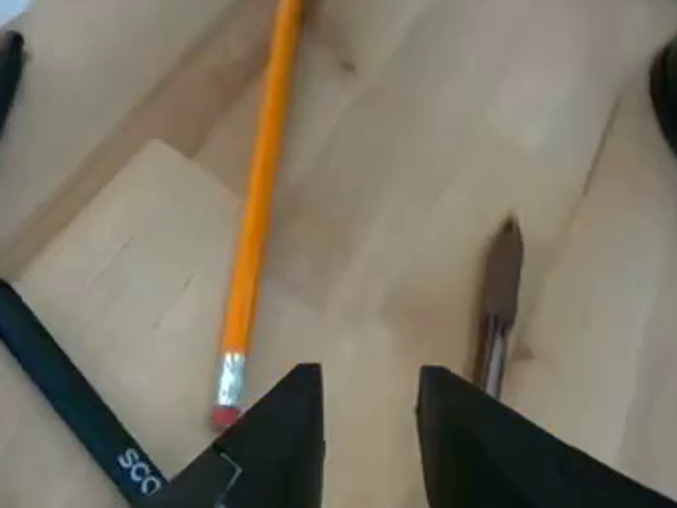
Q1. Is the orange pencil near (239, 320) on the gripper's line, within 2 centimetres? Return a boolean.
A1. false

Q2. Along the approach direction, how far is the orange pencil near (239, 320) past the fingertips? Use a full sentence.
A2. Along where the gripper points, the separation between its tips and the orange pencil near (239, 320) is 7.3 centimetres.

